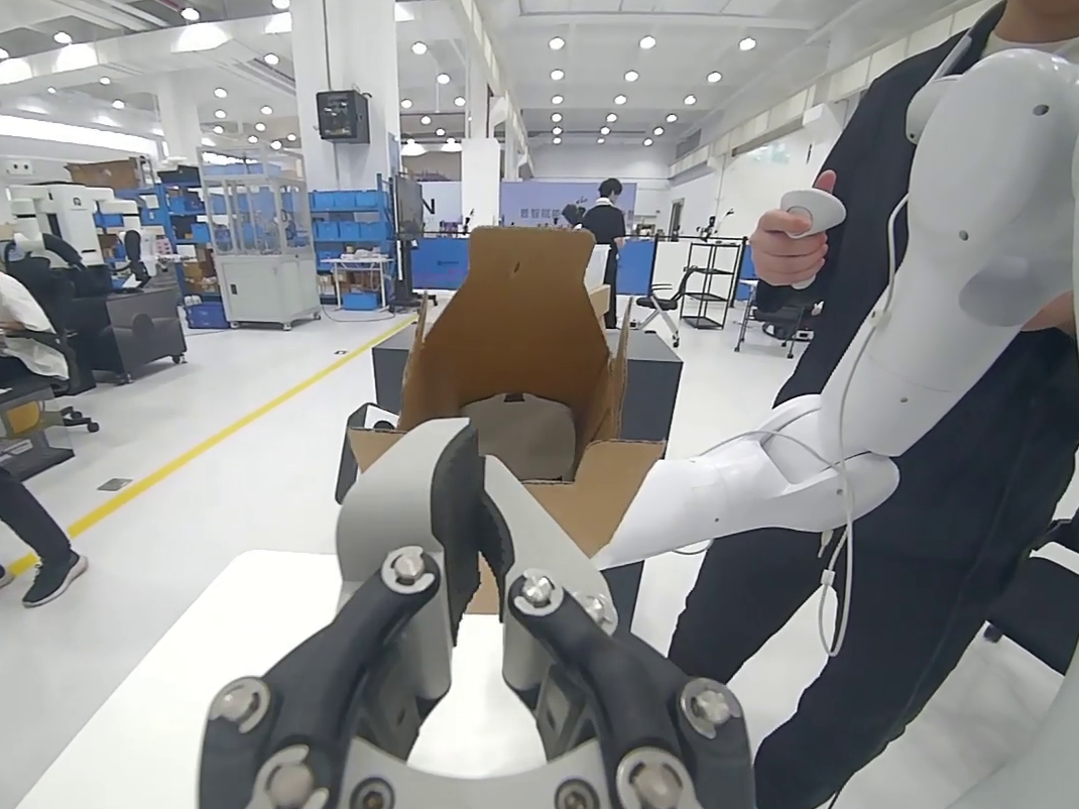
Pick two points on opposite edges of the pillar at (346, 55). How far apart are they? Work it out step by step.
True span ≈ 109.6 cm
Edges: (293, 60), (397, 52)
Span in pixels = √((397 - 293)² + (60 - 52)²) = 104 px
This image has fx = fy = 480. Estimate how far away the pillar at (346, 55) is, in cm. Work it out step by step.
Distance = focal length · true span / span in pixels = 480 · 109.6 / 104 = 505.8 cm
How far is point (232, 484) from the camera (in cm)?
231.5
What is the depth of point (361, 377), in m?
3.821
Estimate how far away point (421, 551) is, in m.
0.090
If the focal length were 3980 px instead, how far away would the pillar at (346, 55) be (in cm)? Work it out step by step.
Distance = focal length · true span / span in pixels = 3980 · 109.6 / 104 = 4194.3 cm
